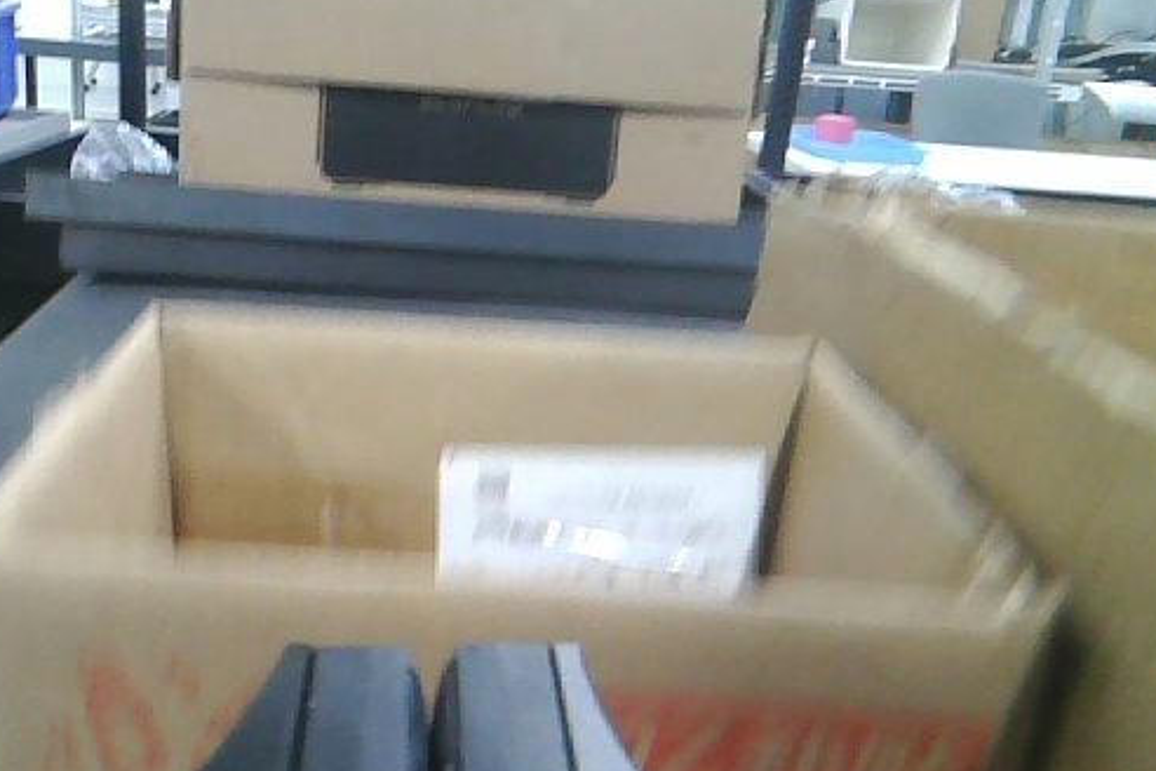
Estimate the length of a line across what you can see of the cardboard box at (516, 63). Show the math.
Physical size ~ 44.3 cm
Edge pixels: (181, 37), (753, 82)
Size in the image = sqrt((753 - 181)**2 + (82 - 37)**2) = 574 px
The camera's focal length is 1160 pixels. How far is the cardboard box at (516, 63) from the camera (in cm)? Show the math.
Depth = focal length * physical size / size in the image = 1160 * 44.3 / 574 = 89.5 cm
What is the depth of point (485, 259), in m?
0.91
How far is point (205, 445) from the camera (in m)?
0.36
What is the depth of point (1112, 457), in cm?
22.1
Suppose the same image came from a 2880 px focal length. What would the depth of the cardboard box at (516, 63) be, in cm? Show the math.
Depth = focal length * physical size / size in the image = 2880 * 44.3 / 574 = 222.3 cm
